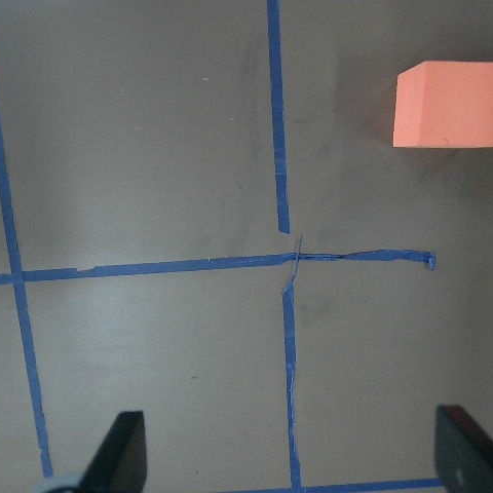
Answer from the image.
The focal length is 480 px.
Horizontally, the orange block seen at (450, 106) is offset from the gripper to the right.
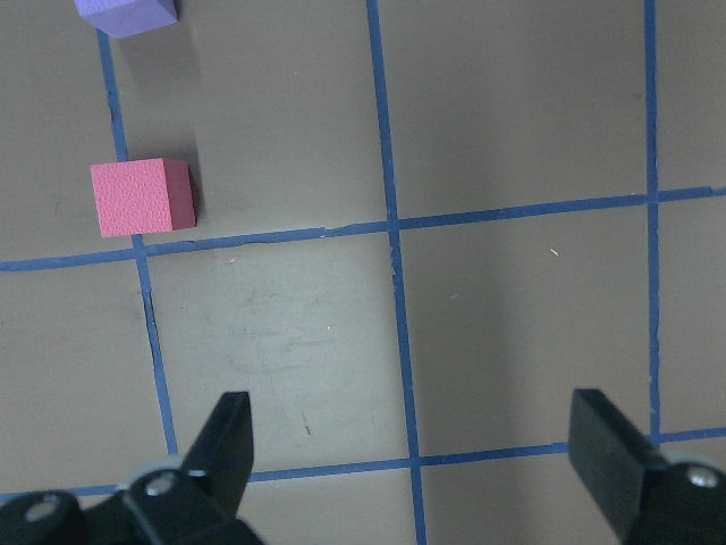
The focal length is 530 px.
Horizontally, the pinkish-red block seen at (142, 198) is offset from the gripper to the left.
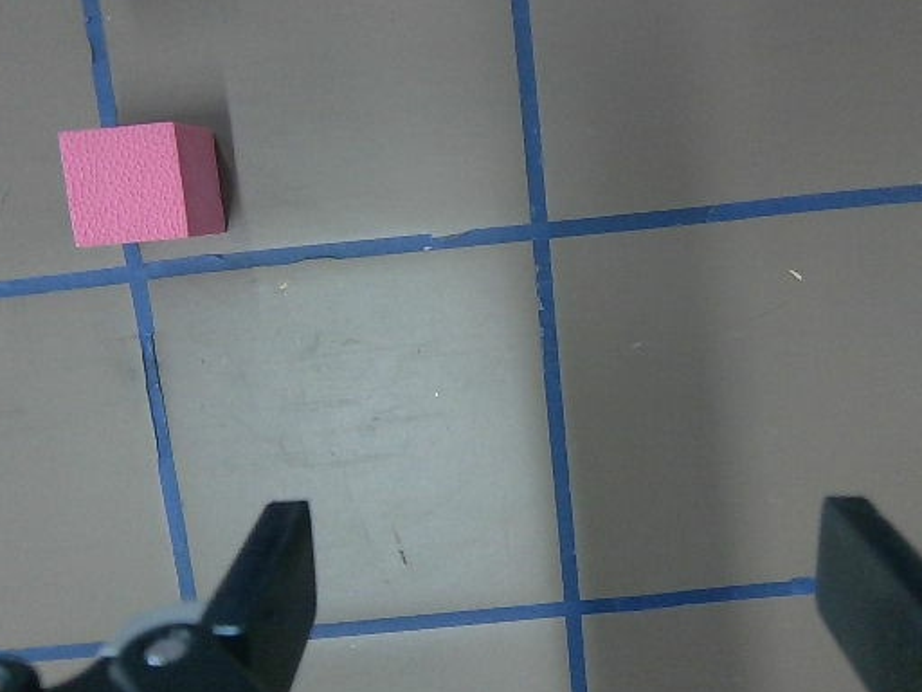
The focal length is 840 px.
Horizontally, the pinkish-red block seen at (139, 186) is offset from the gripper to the left.
